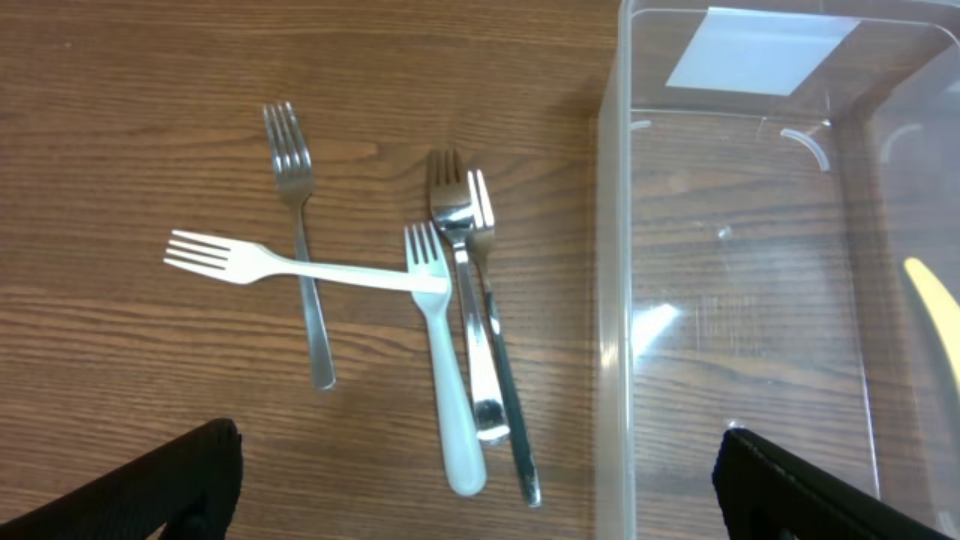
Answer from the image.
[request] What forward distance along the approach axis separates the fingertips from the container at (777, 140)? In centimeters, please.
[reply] About 26.6 cm.
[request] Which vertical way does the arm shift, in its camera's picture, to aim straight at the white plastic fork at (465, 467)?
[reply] Down.
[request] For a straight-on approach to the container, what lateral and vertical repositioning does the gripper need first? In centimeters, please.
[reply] 20.3 cm right, 0.8 cm up.
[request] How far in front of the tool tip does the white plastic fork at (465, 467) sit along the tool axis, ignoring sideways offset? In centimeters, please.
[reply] About 12.9 cm.
